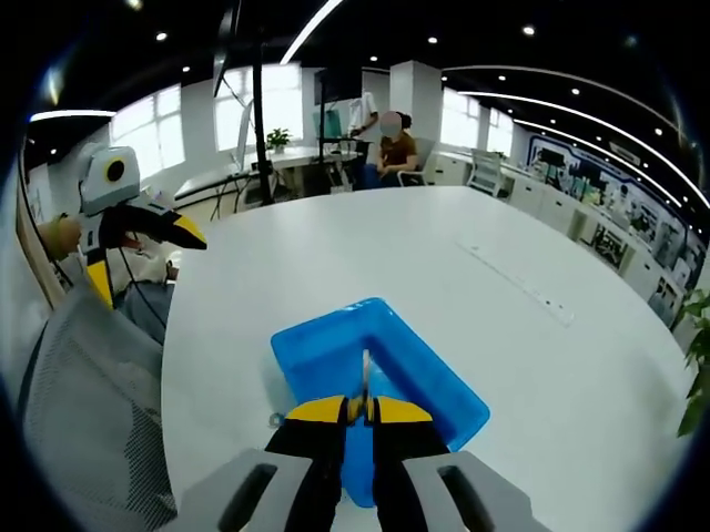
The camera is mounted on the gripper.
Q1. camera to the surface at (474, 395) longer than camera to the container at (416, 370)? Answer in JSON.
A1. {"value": false}

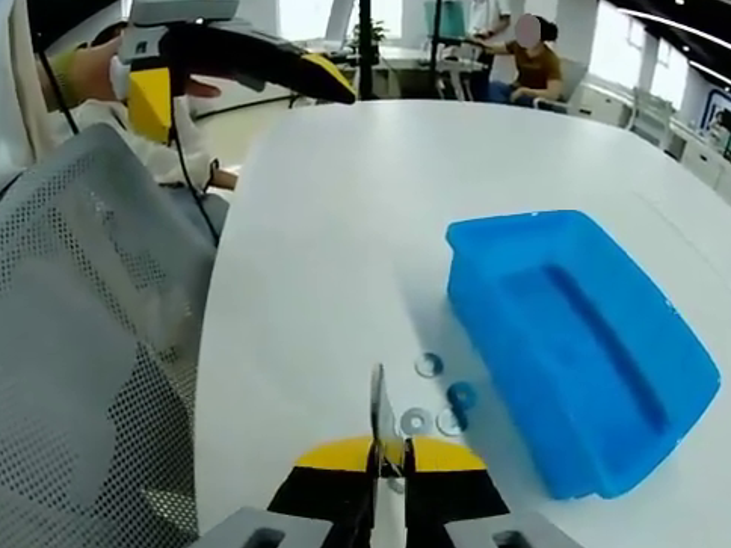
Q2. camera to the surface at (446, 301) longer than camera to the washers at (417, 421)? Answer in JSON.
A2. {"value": true}

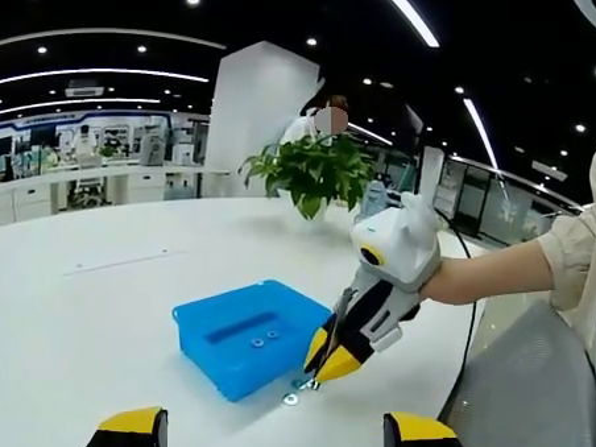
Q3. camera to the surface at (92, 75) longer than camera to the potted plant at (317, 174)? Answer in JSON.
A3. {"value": true}

